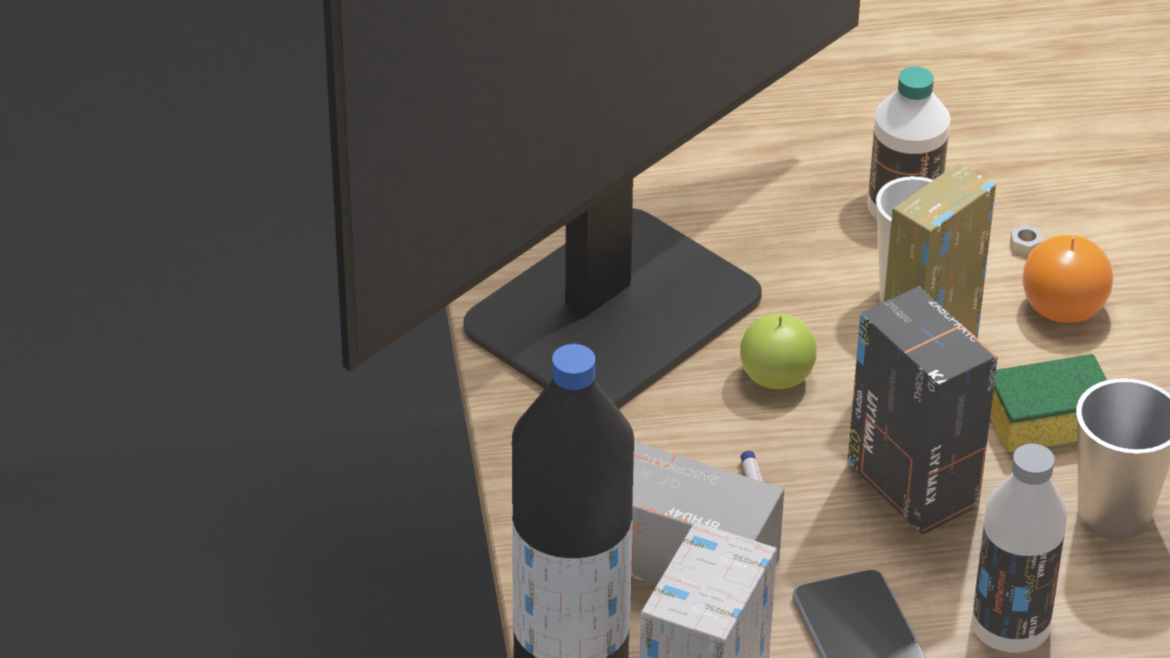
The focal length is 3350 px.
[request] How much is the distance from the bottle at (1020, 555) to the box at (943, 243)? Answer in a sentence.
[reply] The actual distance between the bottle at (1020, 555) and the box at (943, 243) is close to 0.31 metres.
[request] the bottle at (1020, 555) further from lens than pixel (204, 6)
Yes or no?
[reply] no
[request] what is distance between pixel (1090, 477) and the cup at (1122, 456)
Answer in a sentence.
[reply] The distance from pixel (1090, 477) to the cup at (1122, 456) is 0.05 metres.
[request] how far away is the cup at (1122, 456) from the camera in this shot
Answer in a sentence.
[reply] Relative to the camera, the cup at (1122, 456) sits at a depth of 2.58 metres.
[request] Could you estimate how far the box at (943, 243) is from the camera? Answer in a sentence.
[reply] From where the picture was taken, the box at (943, 243) is about 2.69 metres away.
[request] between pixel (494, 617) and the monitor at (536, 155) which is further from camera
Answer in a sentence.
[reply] Of the pair pixel (494, 617) and the monitor at (536, 155), the one farther out is pixel (494, 617).
